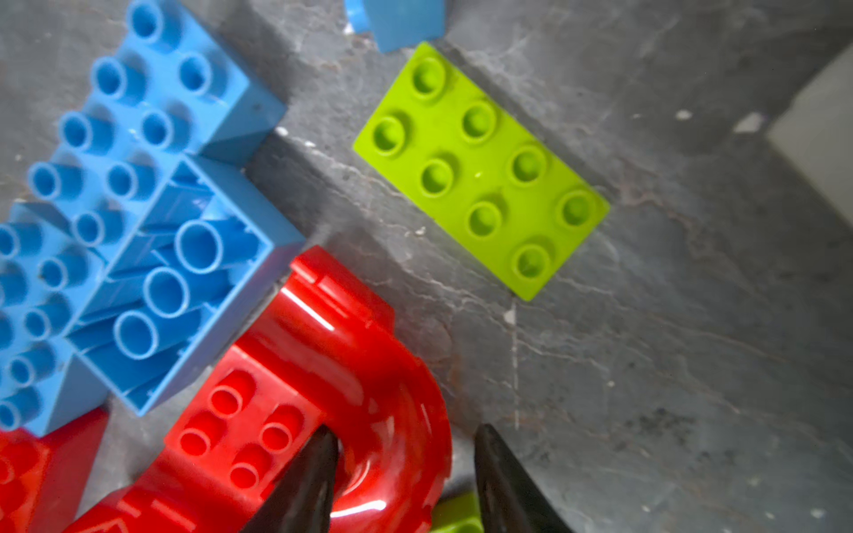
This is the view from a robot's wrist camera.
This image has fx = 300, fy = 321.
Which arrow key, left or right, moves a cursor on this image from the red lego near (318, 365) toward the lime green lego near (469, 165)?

right

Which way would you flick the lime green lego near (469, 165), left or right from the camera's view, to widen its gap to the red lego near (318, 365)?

right

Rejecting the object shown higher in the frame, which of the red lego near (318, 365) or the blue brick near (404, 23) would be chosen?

the red lego

